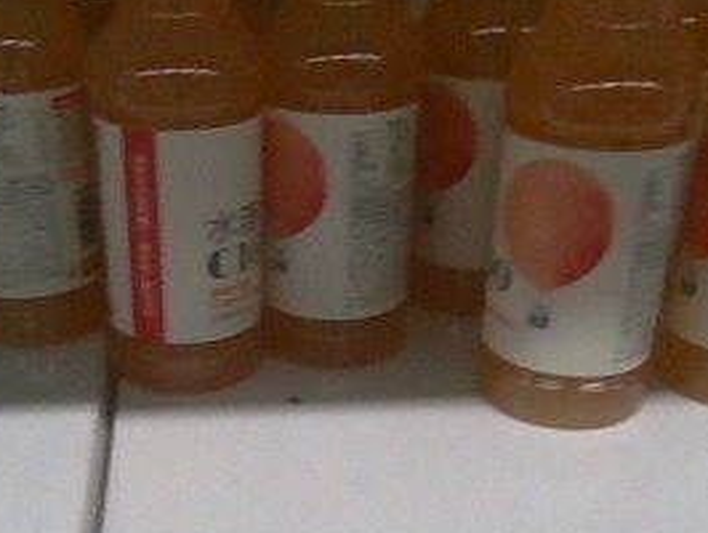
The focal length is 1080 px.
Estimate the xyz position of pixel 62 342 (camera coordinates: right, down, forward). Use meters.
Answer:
(-0.122, 0.031, 0.443)

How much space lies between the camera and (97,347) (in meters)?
0.44

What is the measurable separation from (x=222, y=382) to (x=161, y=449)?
47mm

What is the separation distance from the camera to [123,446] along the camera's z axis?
14.95 inches

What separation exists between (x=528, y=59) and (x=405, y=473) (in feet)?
0.47

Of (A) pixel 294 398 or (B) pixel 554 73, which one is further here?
(A) pixel 294 398

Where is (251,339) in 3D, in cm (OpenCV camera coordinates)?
(-4.0, 2.9, 42.3)

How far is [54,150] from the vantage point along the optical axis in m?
0.41

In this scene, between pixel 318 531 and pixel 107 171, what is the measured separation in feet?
0.50

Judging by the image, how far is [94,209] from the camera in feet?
1.43

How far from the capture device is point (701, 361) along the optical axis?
0.42m

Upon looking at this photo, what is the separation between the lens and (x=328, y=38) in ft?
1.30

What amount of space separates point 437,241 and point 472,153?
40 millimetres

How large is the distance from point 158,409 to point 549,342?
0.15 m

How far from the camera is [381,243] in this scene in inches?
16.66

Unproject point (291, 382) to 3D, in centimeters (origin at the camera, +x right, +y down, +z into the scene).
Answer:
(-2.5, 4.6, 42.6)

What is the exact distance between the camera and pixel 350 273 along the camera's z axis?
42.2 cm

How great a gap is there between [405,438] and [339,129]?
11.4cm

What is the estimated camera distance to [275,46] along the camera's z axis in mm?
399

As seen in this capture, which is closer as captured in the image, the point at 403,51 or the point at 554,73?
the point at 554,73
